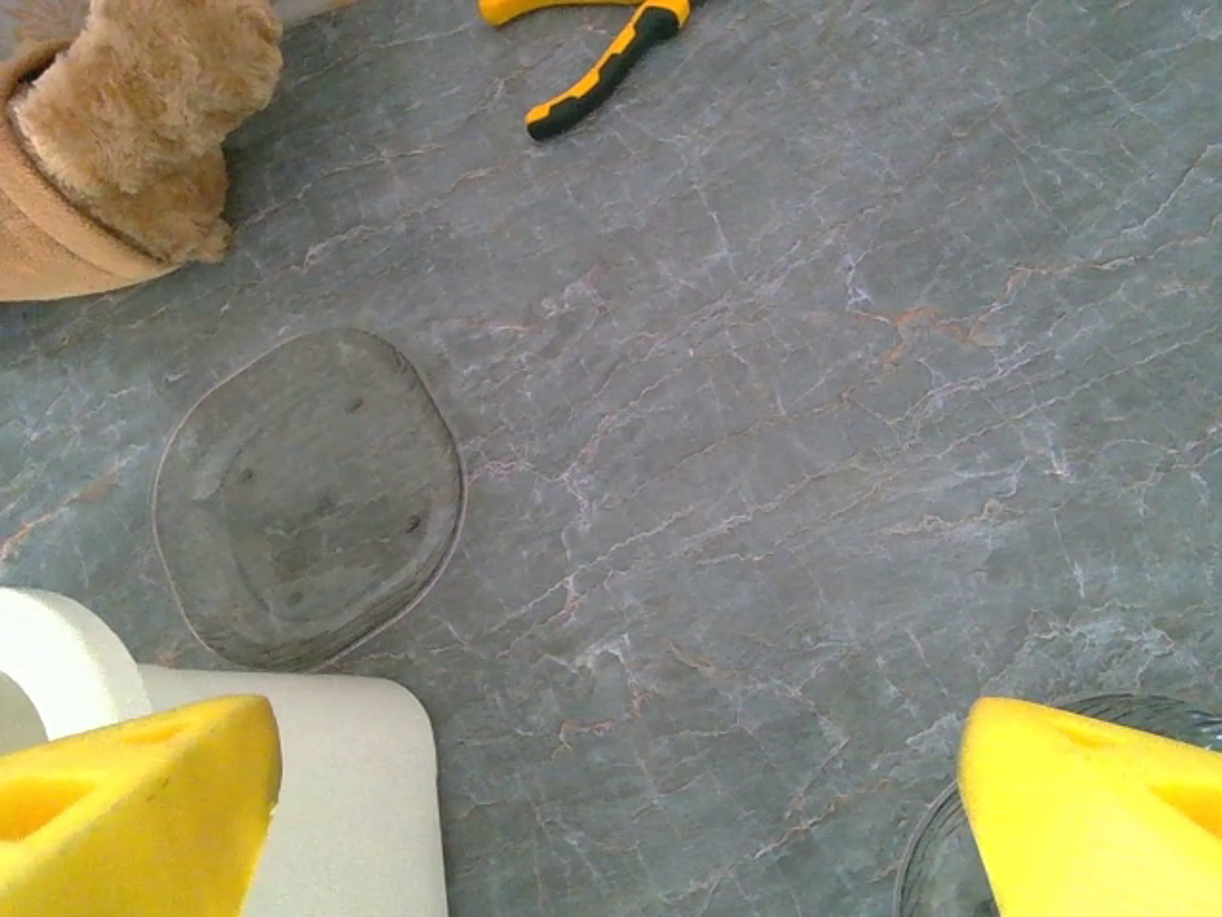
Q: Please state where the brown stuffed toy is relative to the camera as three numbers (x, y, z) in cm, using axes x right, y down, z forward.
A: (-20.2, -13.2, 29.8)
